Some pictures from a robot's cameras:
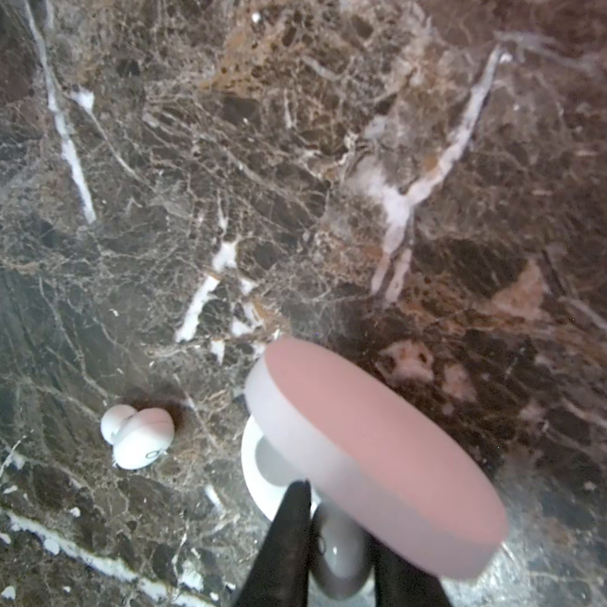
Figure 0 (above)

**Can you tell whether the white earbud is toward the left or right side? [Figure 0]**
Left

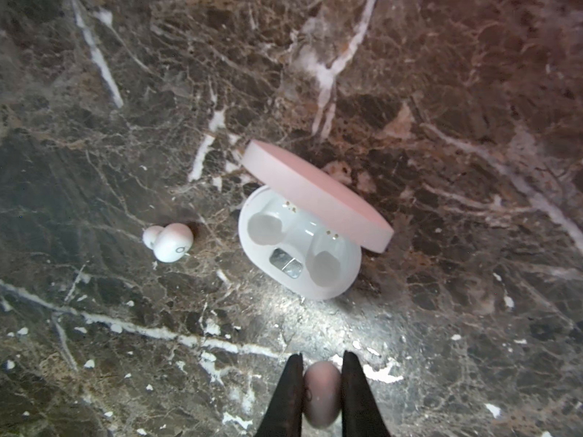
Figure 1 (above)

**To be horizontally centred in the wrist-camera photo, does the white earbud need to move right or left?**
Right

